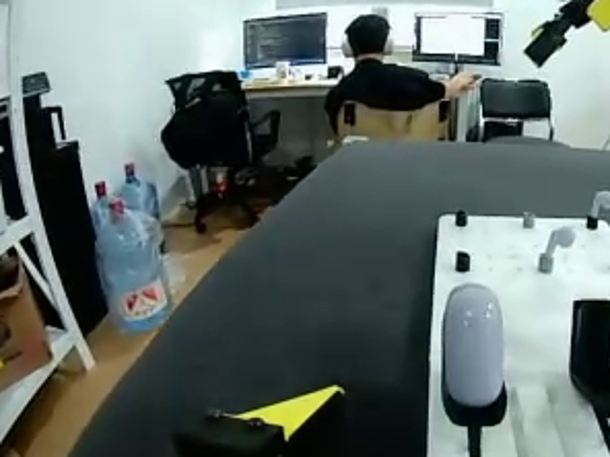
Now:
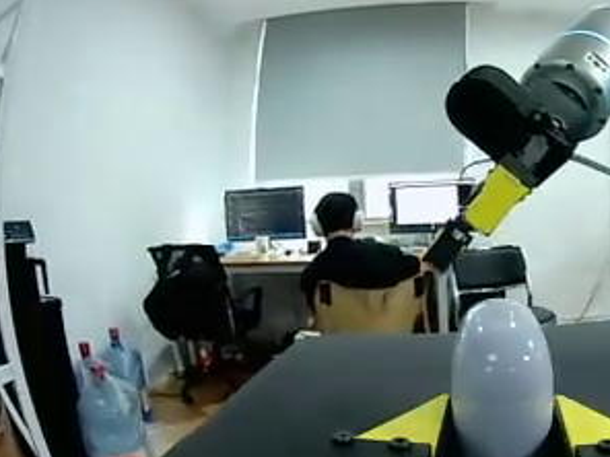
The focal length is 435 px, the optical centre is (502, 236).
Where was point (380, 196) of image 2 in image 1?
[405, 25]
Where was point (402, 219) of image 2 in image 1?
[426, 48]
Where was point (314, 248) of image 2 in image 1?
[335, 72]
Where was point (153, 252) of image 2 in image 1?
[171, 83]
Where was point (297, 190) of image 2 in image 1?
[320, 17]
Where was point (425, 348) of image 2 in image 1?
[481, 153]
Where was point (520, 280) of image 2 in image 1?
[544, 115]
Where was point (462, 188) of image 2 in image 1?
[490, 22]
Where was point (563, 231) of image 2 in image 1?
[586, 77]
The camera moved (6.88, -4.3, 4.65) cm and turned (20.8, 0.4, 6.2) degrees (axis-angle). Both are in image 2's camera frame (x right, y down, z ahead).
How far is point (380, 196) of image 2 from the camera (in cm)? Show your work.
In image 1: (405, 25)
Lens distortion: too large to triangulate
Depth by eye ≈ 285.0 cm
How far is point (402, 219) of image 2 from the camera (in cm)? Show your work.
In image 1: (426, 48)
Lens distortion: too large to triangulate
Depth by eye ≈ 272.4 cm
